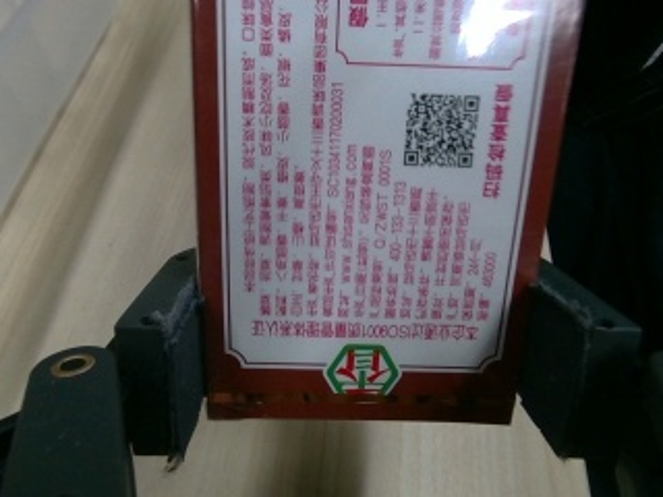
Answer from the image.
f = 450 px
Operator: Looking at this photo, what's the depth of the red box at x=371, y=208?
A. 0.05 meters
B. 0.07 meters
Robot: B. 0.07 meters
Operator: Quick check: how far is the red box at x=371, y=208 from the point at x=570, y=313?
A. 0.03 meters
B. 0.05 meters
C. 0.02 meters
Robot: A. 0.03 meters
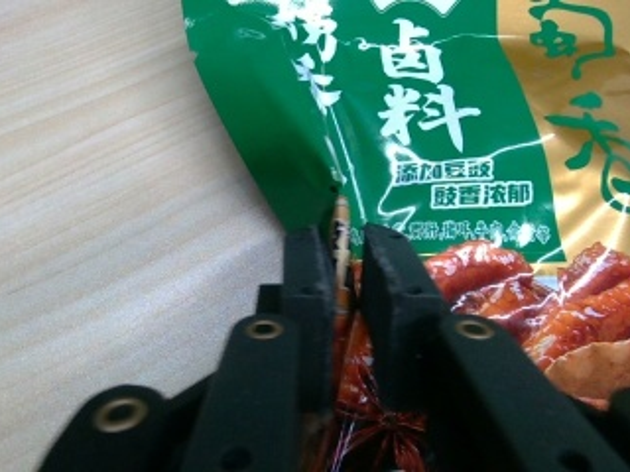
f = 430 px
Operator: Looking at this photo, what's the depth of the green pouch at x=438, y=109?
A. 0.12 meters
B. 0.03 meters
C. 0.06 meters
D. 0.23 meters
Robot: A. 0.12 meters
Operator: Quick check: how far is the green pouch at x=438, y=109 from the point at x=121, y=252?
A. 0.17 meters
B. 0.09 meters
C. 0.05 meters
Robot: B. 0.09 meters
